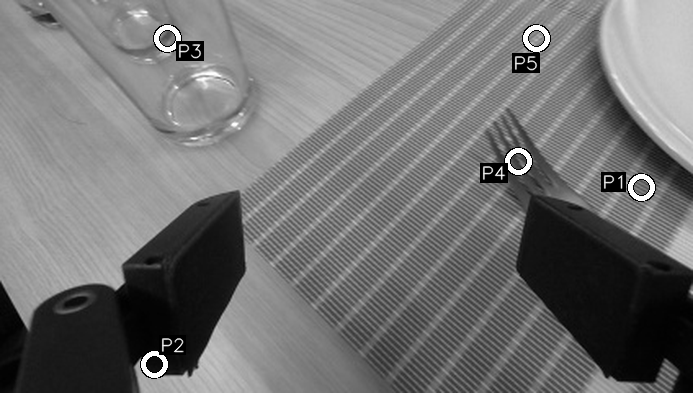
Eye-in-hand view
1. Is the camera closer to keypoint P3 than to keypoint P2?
No
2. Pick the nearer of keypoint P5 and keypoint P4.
Keypoint P4
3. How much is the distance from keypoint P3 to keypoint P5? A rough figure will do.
About 196 millimetres
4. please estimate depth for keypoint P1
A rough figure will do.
About 157 millimetres
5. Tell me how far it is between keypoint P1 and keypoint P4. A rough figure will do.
About 54 millimetres
